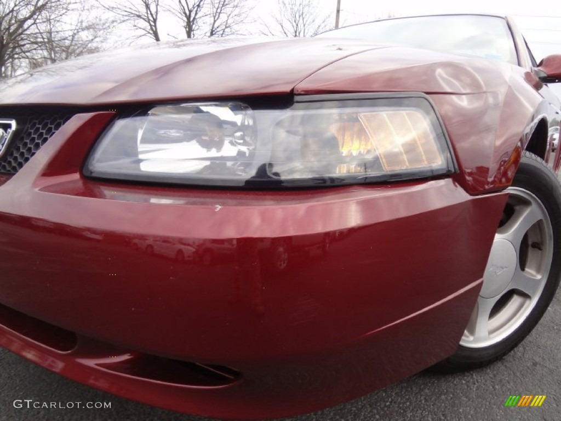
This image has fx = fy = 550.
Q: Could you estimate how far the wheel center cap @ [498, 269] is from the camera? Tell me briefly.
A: The range from the camera to the wheel center cap @ [498, 269] is 132 cm.
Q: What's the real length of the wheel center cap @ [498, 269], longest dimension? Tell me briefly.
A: Taking its longest dimension, the wheel center cap @ [498, 269] measures about 15 cm.
